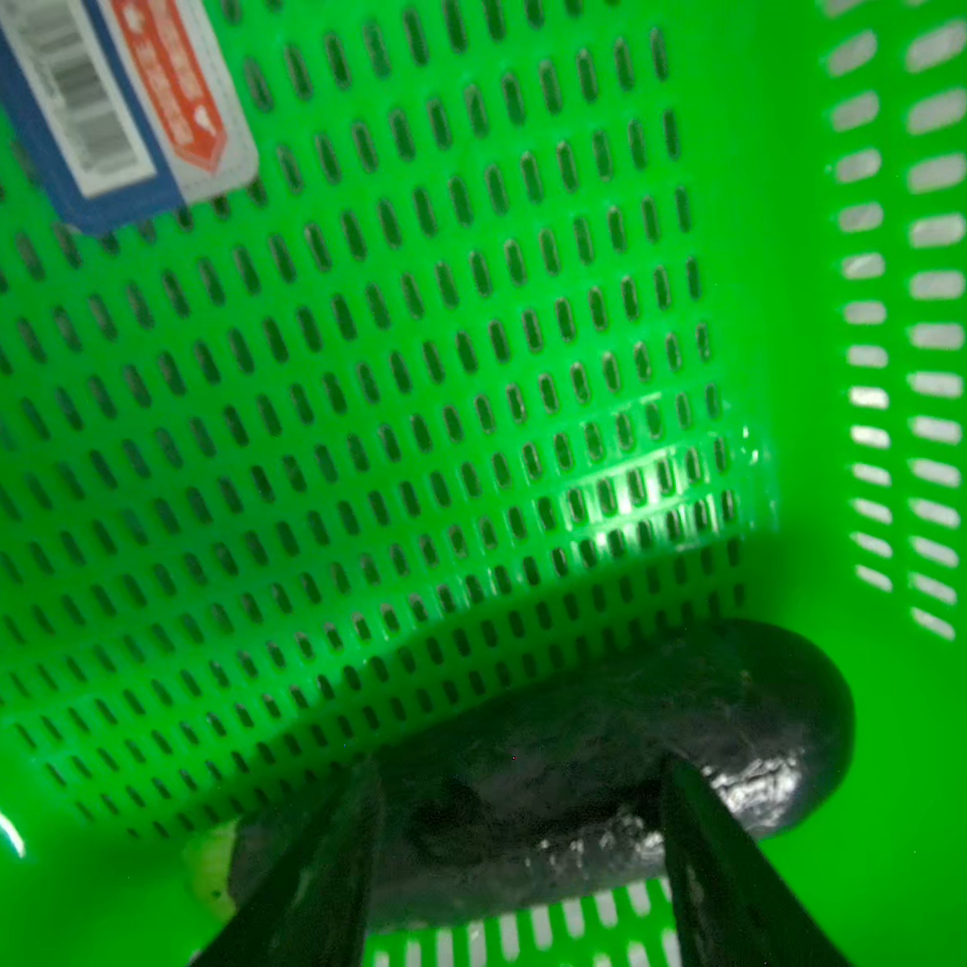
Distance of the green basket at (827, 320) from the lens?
112 mm.
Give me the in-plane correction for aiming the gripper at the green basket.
Right: 62 mm and up: 66 mm.
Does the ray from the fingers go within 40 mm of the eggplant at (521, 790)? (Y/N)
Y.
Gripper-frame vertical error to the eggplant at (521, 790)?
Down: 20 mm.
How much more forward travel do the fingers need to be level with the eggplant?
14 mm.
